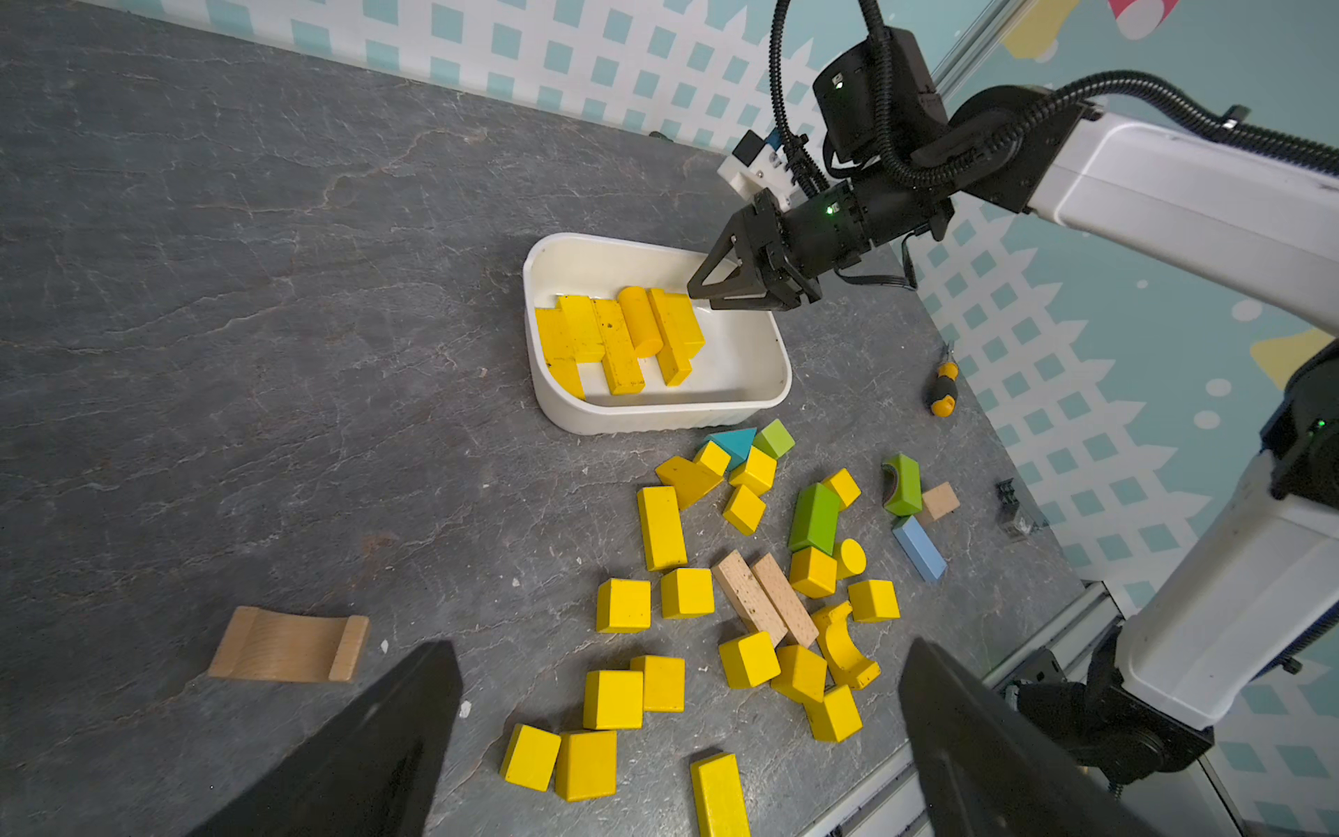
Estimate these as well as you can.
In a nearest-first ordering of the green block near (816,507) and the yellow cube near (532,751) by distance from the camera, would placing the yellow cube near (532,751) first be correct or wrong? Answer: Correct
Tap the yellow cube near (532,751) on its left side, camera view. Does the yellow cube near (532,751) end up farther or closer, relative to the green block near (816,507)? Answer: Closer
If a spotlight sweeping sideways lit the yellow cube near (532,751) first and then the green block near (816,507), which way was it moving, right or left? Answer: Right
